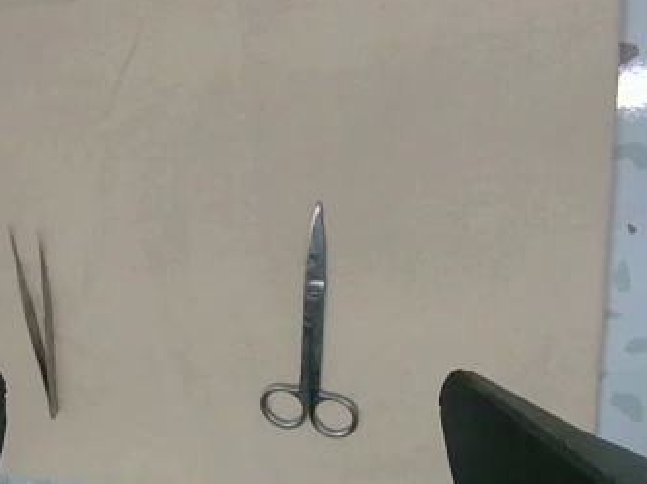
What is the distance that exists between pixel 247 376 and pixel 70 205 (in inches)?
5.17

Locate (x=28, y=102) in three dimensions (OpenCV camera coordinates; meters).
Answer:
(-0.146, -0.069, 0.367)

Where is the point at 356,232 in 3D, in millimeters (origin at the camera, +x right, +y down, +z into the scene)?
(14, -4, 363)

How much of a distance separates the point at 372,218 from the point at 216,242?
0.259 ft

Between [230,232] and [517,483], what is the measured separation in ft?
0.908

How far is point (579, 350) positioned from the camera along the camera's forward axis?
365 millimetres

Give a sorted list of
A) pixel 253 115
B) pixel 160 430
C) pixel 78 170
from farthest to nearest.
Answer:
1. pixel 160 430
2. pixel 78 170
3. pixel 253 115

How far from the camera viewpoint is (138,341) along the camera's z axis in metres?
0.418

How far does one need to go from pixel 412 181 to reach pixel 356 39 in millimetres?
66

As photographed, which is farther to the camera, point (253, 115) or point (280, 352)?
point (280, 352)

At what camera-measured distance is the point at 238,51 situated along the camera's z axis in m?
0.336

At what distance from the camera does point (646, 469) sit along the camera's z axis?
97mm

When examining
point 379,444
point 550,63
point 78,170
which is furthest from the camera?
point 379,444

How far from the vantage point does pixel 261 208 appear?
36.7cm

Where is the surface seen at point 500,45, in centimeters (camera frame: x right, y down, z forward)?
(6.8, -7.6, 31.5)

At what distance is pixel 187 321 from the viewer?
1.328 feet

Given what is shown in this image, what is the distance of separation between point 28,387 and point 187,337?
0.124m

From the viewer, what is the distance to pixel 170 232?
38.3 centimetres

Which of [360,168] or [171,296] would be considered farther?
[171,296]

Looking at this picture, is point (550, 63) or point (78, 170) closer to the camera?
point (550, 63)

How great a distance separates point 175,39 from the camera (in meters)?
0.339

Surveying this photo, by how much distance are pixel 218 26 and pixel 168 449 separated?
25.3 cm

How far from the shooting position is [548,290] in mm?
356
